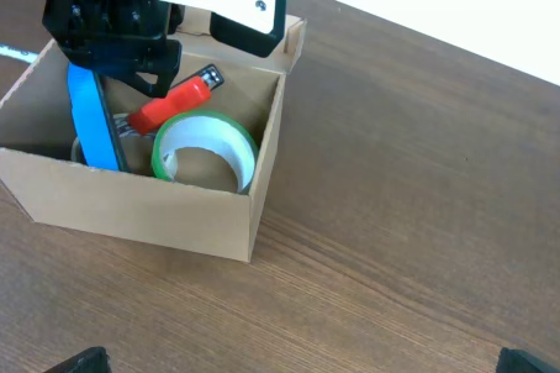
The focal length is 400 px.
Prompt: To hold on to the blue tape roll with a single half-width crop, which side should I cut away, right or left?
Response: Right.

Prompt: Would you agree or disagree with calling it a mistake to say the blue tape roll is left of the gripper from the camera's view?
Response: Disagree.

